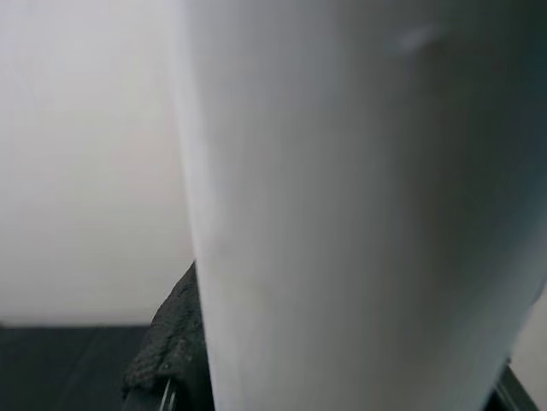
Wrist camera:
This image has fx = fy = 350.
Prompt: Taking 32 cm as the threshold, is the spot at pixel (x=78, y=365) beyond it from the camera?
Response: yes

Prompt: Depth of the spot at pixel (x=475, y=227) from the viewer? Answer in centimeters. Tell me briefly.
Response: From the lens, the spot at pixel (x=475, y=227) is about 12.4 cm away.

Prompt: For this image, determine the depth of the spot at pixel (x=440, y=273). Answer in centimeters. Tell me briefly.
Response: The distance from the camera to the spot at pixel (x=440, y=273) is 11.2 cm.

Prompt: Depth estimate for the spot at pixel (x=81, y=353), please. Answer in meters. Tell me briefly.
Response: The spot at pixel (x=81, y=353) appears at a camera distance of 0.522 m.

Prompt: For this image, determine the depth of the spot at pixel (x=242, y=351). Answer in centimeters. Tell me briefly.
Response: Relative to the camera, the spot at pixel (x=242, y=351) sits at a depth of 8.8 cm.

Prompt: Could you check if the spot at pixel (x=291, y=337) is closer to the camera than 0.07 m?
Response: no

